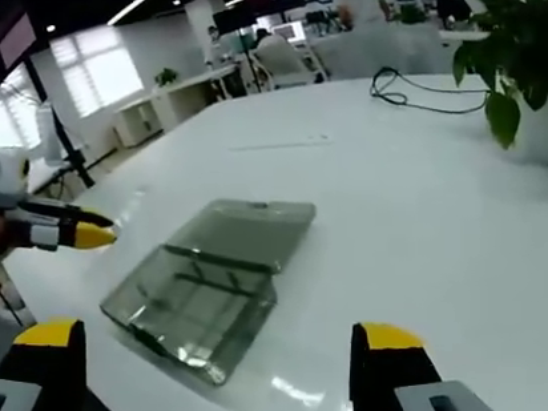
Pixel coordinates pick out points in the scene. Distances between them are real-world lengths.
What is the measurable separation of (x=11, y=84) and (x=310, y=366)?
205.09 inches

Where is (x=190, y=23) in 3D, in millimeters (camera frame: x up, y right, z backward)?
(3729, -1521, -4688)

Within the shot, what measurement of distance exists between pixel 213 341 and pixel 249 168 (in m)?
0.379

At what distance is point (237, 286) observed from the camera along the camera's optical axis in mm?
295

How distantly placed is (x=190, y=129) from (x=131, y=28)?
5153mm

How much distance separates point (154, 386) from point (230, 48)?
13.266 ft

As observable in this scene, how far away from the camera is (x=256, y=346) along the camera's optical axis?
237 mm

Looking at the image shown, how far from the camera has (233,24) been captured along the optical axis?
3060 mm

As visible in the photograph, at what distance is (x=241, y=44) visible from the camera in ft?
10.703

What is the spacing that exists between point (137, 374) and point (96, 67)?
5.383 metres

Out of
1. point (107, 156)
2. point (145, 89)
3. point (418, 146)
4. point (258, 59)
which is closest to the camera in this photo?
point (418, 146)

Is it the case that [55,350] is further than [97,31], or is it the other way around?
[97,31]

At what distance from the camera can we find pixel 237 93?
4004 millimetres

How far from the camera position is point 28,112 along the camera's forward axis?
3.013m

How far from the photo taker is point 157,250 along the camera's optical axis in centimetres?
32.3

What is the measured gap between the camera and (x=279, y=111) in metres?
0.870

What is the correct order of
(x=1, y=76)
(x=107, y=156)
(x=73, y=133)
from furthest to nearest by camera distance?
(x=107, y=156) → (x=73, y=133) → (x=1, y=76)

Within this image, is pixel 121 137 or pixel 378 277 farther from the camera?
pixel 121 137

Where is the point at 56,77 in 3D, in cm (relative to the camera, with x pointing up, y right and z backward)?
(219.0, -352.1, -330.6)

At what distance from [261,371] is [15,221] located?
28.7 centimetres

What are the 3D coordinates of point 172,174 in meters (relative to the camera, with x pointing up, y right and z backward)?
(0.076, -0.248, -0.656)

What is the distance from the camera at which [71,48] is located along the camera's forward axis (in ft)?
11.175

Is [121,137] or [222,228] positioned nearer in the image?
[222,228]
